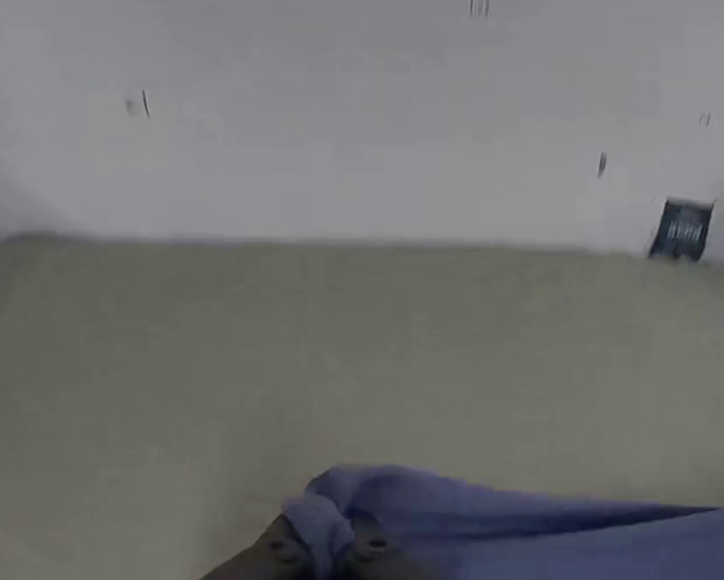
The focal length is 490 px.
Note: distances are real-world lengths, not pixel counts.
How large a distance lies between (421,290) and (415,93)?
0.383 m

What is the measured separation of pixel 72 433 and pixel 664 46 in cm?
128.1

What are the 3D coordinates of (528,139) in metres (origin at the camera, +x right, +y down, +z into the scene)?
(0.351, -0.316, 0.962)

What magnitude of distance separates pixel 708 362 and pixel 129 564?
0.913 metres

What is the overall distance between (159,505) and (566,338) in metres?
0.645

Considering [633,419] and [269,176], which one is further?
[269,176]

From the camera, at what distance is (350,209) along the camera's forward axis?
1.017 meters

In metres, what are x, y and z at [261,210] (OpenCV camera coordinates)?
(-0.209, -0.168, 1.001)

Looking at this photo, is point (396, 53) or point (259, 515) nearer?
point (259, 515)

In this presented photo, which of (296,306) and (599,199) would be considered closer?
(296,306)

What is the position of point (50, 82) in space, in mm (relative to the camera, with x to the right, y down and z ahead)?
(-621, -431, 802)

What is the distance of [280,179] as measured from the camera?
97.1 centimetres

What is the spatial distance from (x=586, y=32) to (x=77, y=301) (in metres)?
1.087

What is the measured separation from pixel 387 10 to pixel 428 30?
85 millimetres

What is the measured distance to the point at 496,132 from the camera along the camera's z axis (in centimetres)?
94.8

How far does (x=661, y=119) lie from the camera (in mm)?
947

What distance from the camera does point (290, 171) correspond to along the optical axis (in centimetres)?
96.3

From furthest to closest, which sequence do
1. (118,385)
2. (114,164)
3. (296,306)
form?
(114,164)
(296,306)
(118,385)

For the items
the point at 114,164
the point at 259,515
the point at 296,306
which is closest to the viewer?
the point at 259,515

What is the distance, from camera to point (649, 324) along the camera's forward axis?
0.808 m

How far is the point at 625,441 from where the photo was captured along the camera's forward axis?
22.74 inches

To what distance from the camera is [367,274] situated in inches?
34.51

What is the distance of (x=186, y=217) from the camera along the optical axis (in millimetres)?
995
